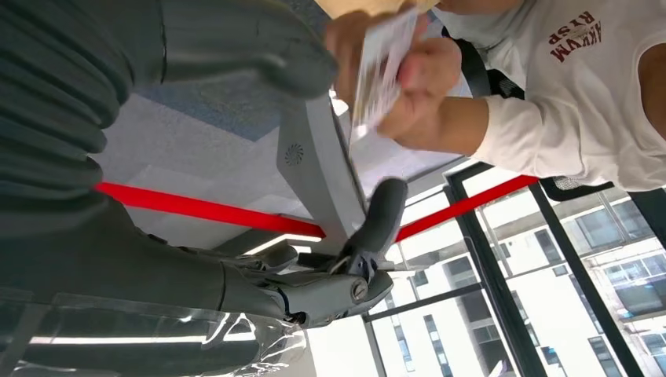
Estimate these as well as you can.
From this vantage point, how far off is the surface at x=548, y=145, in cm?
55.4
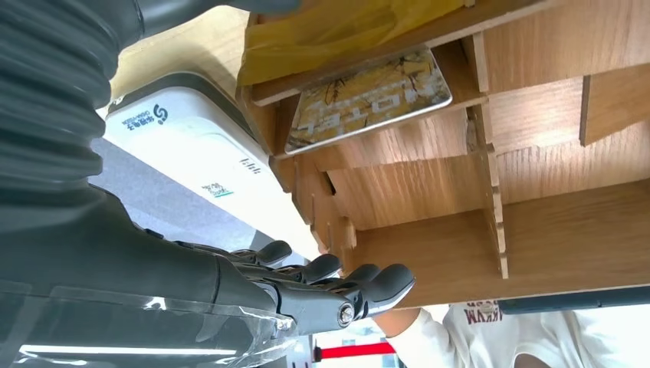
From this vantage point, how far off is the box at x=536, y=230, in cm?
21.1
